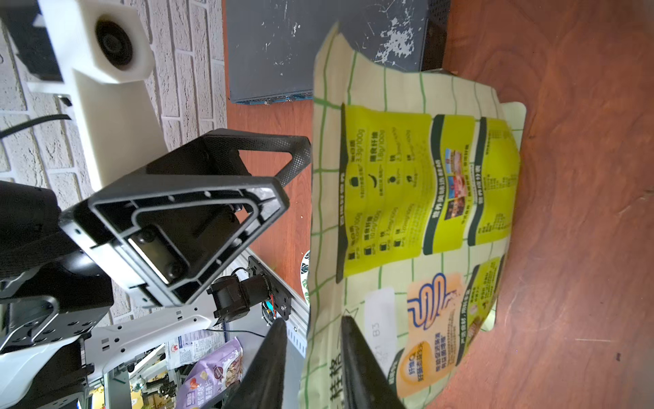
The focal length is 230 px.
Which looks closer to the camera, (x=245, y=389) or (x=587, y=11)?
(x=245, y=389)

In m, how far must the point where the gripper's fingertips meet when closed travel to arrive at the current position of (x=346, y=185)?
0.058

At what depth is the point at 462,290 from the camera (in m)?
0.155

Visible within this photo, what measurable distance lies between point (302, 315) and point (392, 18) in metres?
0.497

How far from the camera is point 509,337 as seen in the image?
0.224 m

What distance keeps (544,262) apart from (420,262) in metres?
0.153

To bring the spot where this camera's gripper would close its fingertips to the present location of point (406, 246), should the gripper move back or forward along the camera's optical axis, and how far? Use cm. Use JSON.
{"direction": "forward", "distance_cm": 2.8}

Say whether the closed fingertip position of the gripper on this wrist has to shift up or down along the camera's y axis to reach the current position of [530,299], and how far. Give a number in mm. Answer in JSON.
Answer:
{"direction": "down", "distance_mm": 33}

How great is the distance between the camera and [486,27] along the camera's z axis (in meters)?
0.204

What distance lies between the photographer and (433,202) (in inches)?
4.96

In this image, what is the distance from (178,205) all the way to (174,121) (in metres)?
0.671

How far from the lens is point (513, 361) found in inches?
8.81

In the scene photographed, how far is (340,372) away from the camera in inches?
4.14

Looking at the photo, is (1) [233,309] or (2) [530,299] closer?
(2) [530,299]

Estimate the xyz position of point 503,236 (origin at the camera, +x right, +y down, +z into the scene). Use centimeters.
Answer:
(14.3, 2.5, 17.5)

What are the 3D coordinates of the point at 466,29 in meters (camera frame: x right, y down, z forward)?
(0.142, -0.151, 0.215)

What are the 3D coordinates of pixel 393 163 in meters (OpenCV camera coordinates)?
(0.037, -0.017, 0.109)

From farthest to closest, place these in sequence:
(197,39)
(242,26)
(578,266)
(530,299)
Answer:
1. (197,39)
2. (242,26)
3. (530,299)
4. (578,266)

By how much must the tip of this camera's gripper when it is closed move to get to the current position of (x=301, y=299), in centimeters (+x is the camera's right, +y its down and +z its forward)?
(-3.3, 15.0, 40.5)

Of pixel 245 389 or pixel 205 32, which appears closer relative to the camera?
pixel 245 389

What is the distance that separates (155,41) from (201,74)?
0.393 ft

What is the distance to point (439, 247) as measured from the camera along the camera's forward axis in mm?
138

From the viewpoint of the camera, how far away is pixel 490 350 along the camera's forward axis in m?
0.237

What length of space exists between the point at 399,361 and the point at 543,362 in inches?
7.27

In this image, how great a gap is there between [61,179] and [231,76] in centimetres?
50.7

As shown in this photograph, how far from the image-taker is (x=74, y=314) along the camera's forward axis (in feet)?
0.613

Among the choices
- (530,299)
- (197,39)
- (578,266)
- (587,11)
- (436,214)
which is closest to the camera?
(436,214)
